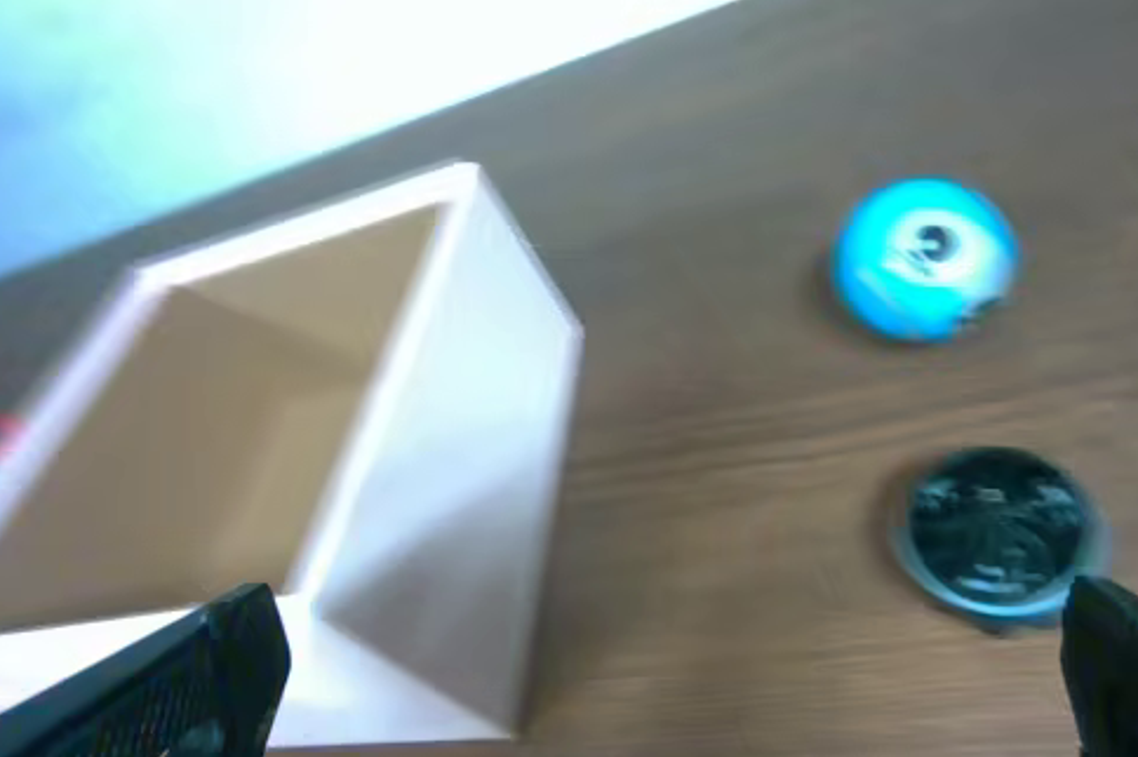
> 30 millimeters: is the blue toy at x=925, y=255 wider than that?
yes
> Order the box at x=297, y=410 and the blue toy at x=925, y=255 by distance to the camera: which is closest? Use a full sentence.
Between the box at x=297, y=410 and the blue toy at x=925, y=255, the lens is nearest to the blue toy.
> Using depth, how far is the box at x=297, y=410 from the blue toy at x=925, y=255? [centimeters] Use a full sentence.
The straight-line distance between the box at x=297, y=410 and the blue toy at x=925, y=255 is 33.7 centimeters.
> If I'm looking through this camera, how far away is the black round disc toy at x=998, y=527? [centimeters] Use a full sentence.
The range from the camera to the black round disc toy at x=998, y=527 is 21.0 centimeters.
